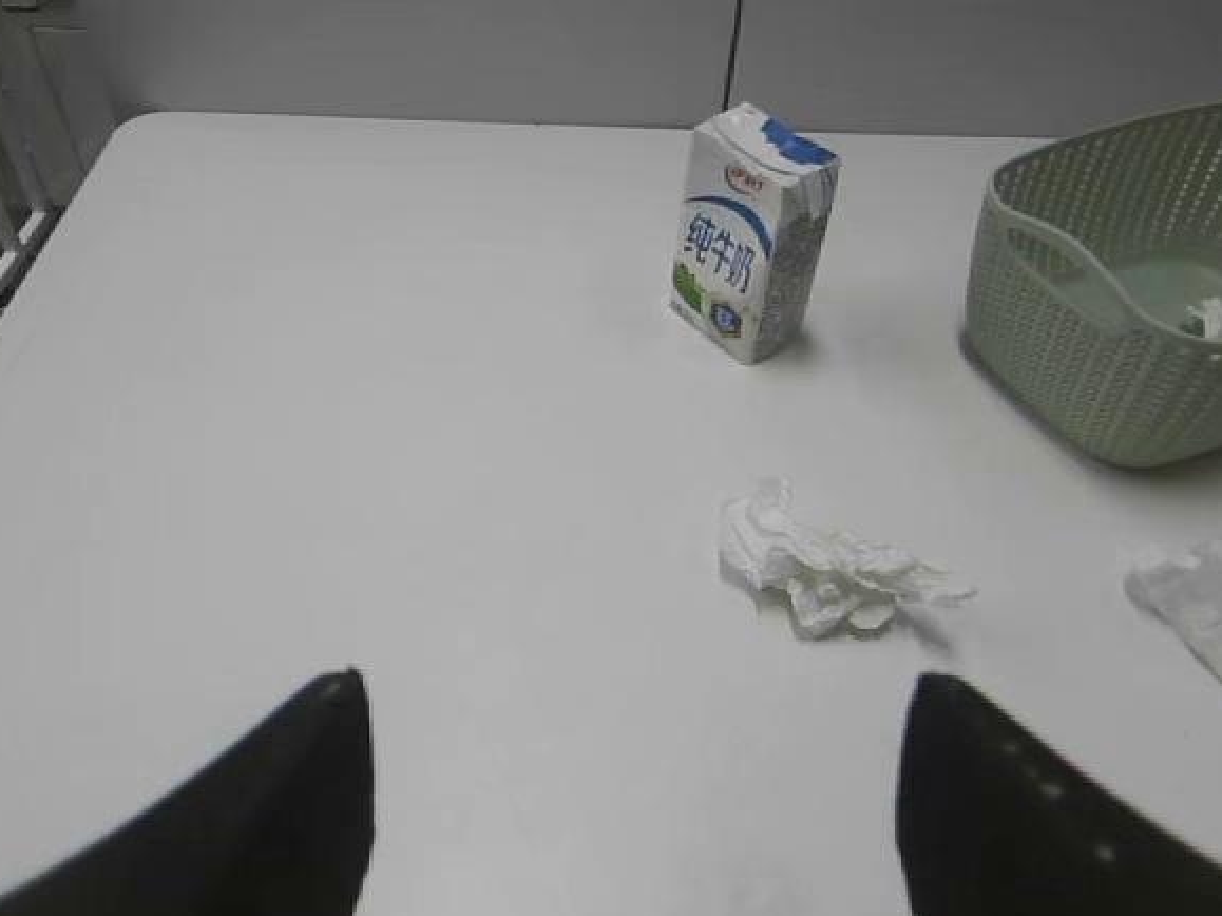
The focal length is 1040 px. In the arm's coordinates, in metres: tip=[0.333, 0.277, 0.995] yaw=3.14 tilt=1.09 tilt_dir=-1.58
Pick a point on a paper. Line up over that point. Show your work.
Paper: pixel (843, 581)
Spot straight below the gripper: below the image
Offset right in the image: about 0.086 m
Offset up in the image: about 0.172 m
Image right, in the arm's axes = (cos(yaw), sin(yaw)) = (cos(3.14), sin(3.14)) = (-1.000, 0.002)
Image up, in the arm's axes = (-sin(yaw), cos(yaw)) = (-0.002, -1.000)
Move = offset right * image right + offset up * image up = 0.086 * (-1.000, 0.002) + 0.172 * (-0.002, -1.000) = (-0.086, -0.172) m
New position = tip + move = (0.333, 0.277) + (-0.086, -0.172) = (0.247, 0.105) m
Length of the move = sqrt((-0.086)^2 + (-0.172)^2) = 0.192 m
Lined up before moving (within 0.02 m)? 0.192 >= 0.02, so no
